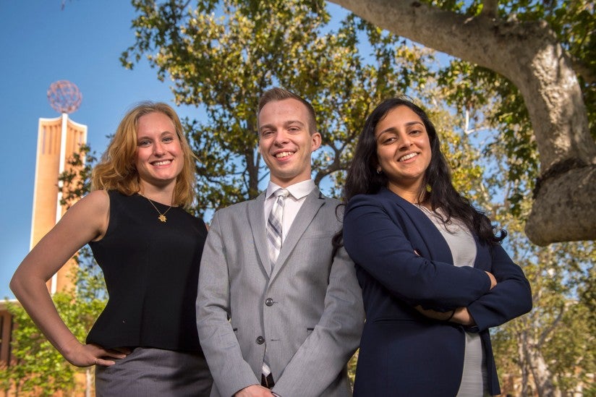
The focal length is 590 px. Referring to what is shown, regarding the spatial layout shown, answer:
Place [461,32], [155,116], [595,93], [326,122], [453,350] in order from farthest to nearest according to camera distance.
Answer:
[326,122]
[595,93]
[461,32]
[155,116]
[453,350]

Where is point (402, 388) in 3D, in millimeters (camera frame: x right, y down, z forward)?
(359, 654, 2014)

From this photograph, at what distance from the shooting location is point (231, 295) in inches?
102

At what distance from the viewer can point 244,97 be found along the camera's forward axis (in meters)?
11.1

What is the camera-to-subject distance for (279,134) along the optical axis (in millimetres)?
2756

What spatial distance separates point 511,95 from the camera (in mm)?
10344

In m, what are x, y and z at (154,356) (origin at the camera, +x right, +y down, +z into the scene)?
(-0.66, 0.73, 2.70)

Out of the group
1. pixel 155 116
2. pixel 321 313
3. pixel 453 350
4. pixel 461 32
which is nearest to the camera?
pixel 453 350

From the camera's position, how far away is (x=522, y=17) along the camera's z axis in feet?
29.2

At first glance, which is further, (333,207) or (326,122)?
(326,122)

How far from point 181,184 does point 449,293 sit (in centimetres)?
182

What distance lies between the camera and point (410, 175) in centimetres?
249

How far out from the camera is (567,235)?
5.48 m

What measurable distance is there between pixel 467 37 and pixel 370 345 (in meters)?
5.33

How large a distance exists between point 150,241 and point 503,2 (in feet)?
26.6

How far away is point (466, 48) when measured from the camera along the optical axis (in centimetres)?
670

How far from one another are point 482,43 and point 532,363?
1571 cm

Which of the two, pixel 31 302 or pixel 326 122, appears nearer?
pixel 31 302

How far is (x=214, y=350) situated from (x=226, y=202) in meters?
7.75

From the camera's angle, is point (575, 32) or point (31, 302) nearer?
point (31, 302)

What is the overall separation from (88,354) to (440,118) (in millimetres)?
17587

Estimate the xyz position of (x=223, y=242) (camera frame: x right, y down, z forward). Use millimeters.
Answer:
(-341, 203, 2695)

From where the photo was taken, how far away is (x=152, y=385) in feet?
8.73
